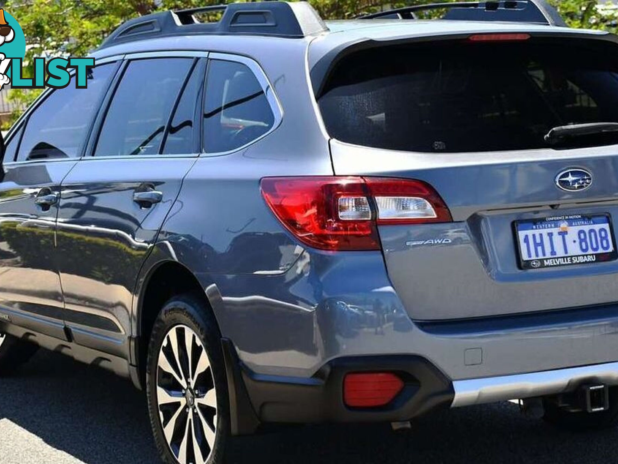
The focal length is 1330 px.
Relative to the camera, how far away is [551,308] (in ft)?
14.6

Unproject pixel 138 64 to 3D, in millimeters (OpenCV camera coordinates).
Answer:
(-735, -723, 5766)

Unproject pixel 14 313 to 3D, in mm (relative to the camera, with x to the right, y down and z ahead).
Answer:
(-1450, 398, 6582)

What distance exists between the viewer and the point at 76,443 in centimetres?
597

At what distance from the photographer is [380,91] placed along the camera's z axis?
449 centimetres

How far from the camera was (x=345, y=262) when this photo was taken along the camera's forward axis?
422 cm

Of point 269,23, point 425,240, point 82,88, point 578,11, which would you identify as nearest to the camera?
point 425,240

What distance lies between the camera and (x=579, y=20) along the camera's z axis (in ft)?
62.7

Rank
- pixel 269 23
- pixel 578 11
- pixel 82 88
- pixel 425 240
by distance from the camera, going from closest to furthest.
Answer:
1. pixel 425 240
2. pixel 269 23
3. pixel 82 88
4. pixel 578 11

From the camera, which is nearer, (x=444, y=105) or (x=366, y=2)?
(x=444, y=105)

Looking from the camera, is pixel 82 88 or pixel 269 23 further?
pixel 82 88

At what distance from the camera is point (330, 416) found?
4.30 metres

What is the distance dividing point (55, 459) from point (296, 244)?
195 cm

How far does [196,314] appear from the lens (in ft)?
15.6

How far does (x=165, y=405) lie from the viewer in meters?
5.13

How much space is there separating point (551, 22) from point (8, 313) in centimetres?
305

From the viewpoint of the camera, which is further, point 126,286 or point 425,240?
point 126,286

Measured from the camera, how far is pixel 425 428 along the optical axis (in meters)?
5.94

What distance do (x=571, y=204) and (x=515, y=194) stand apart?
9.2 inches

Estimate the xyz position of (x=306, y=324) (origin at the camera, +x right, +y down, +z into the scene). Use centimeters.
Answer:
(-1, 30, 428)

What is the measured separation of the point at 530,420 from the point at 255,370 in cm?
200

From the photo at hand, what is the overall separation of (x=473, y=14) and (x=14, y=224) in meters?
2.39

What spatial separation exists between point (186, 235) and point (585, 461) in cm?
187
